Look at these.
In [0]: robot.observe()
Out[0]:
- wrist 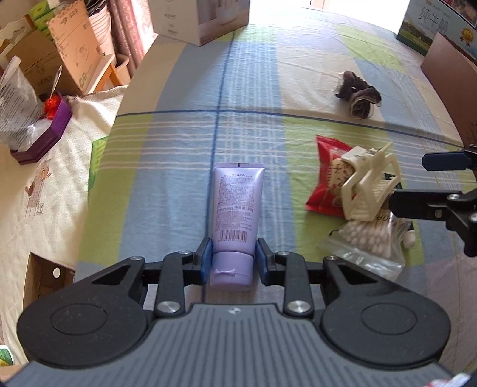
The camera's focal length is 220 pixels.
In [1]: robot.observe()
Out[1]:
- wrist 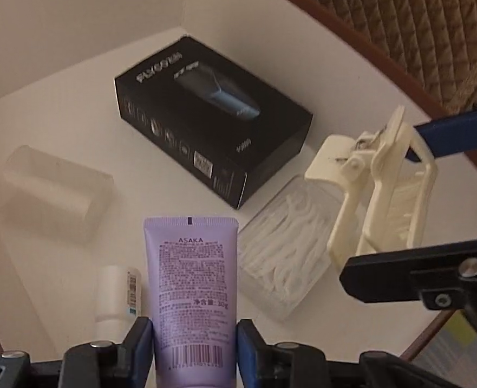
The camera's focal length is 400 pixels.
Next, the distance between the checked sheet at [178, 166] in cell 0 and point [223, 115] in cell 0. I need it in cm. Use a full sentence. The distance separating the checked sheet at [178, 166] in cell 0 and point [223, 115] in cell 0 is roughly 8cm.
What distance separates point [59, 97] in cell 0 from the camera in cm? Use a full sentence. The z-distance from the camera to point [59, 97] in cell 0 is 57cm.
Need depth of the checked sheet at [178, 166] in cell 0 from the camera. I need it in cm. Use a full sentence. Relative to the camera, the checked sheet at [178, 166] in cell 0 sits at a depth of 20cm.
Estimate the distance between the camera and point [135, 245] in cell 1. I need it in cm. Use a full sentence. From where the picture was taken, point [135, 245] in cell 1 is about 26cm away.
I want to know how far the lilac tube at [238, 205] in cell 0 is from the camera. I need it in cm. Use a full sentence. The estimated depth of the lilac tube at [238, 205] in cell 0 from the camera is 15cm.
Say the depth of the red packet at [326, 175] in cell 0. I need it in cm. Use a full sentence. The red packet at [326, 175] in cell 0 appears at a camera distance of 18cm.
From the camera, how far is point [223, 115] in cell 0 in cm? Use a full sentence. The camera depth at point [223, 115] in cell 0 is 23cm.
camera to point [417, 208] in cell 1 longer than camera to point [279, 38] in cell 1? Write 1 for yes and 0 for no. 0
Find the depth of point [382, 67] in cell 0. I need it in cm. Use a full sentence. Looking through the camera, point [382, 67] in cell 0 is about 30cm away.
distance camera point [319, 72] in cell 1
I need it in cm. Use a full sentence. From the look of it, point [319, 72] in cell 1 is 27cm from the camera.
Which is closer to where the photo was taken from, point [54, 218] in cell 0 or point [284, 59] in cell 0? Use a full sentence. Comparing point [54, 218] in cell 0 and point [284, 59] in cell 0, the smaller distance from the camera belongs to point [284, 59] in cell 0.
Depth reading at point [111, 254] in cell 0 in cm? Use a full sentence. Point [111, 254] in cell 0 appears at a camera distance of 16cm.
